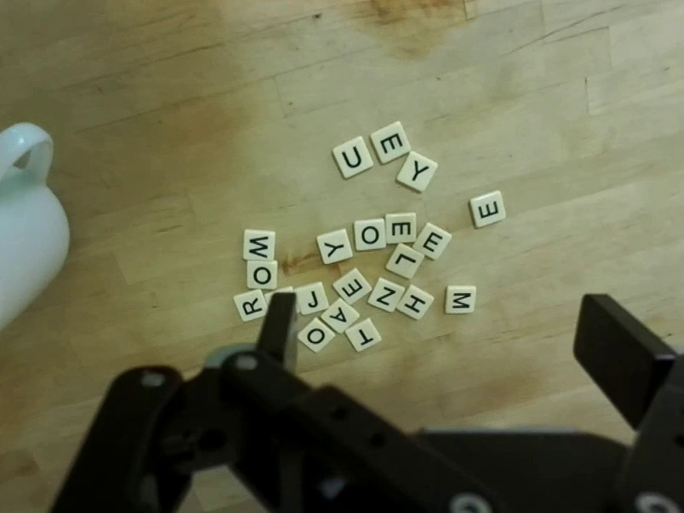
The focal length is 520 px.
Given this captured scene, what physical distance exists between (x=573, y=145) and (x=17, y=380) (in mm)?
383

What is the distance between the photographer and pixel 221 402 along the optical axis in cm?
11.1

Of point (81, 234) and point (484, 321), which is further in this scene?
point (484, 321)

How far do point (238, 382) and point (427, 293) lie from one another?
0.243m

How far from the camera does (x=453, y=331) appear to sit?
35.2 centimetres

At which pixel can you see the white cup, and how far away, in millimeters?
[30,235], 251 millimeters

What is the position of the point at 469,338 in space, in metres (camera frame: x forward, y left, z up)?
(0.354, -0.086, -0.055)

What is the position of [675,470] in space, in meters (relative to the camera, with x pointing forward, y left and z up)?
(0.077, -0.049, -0.031)

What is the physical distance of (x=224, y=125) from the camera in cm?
29.6

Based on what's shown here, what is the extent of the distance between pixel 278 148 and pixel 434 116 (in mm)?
92

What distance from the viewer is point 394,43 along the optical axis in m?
0.286

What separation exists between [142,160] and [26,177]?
0.194 ft

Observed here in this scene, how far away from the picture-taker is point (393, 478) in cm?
7.4

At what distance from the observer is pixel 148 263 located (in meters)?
0.321

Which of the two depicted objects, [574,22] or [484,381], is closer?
[574,22]

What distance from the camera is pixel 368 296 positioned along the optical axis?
1.107 feet

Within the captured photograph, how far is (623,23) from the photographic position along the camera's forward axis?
28.9cm

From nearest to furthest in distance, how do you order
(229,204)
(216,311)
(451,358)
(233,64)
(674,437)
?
(674,437) < (233,64) < (229,204) < (216,311) < (451,358)
